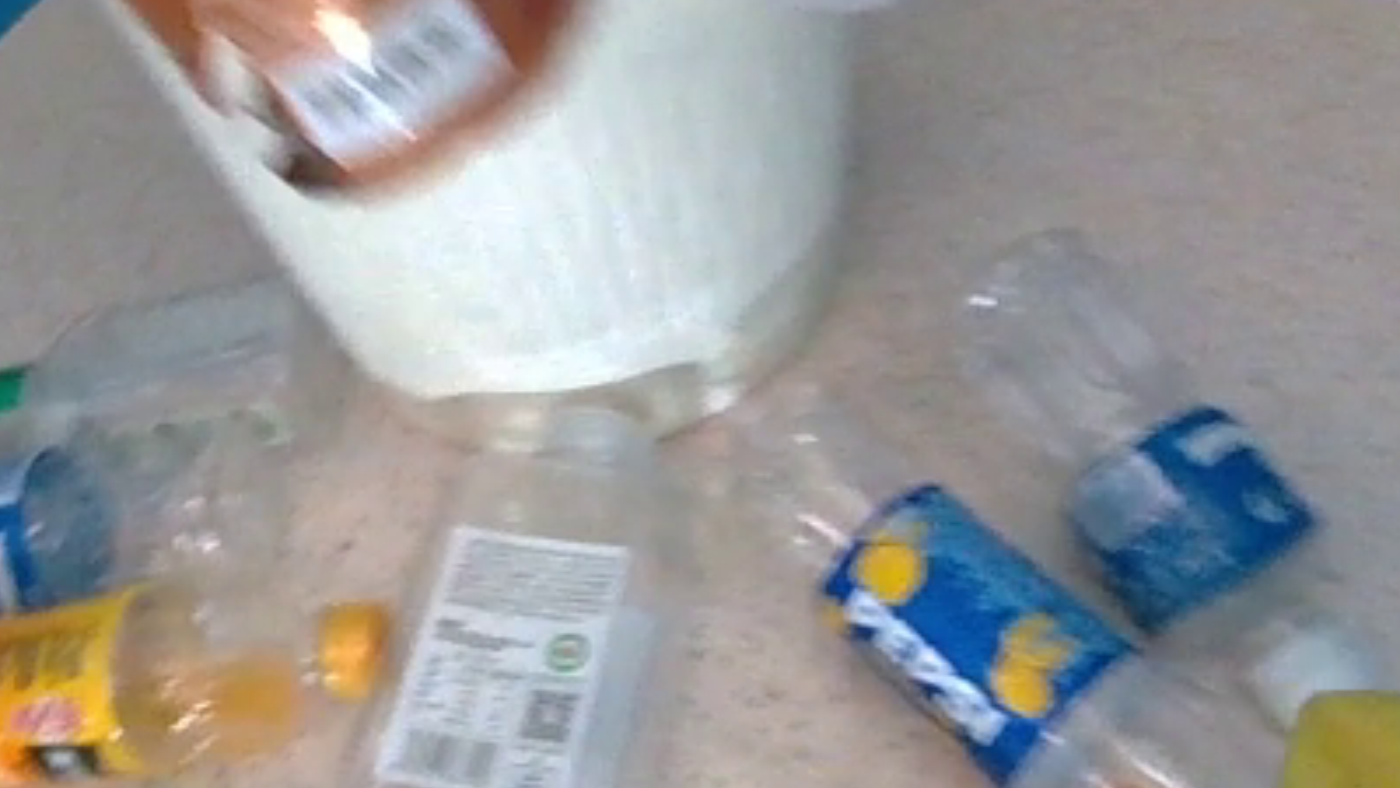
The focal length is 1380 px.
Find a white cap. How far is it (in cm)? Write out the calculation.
Position in the image: (1314, 663)
Edges: (1259, 697), (1358, 645)
Apparent size = √((1358 − 1259)² + (697 − 645)²) = 112 px
True size ≈ 3.1 cm
Distance from the camera = focal length × true size ÷ apparent size = 1380 × 3.1 ÷ 112 = 38.2 cm
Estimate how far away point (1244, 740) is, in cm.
38.6
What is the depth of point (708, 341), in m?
0.480
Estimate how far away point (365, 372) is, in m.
0.537
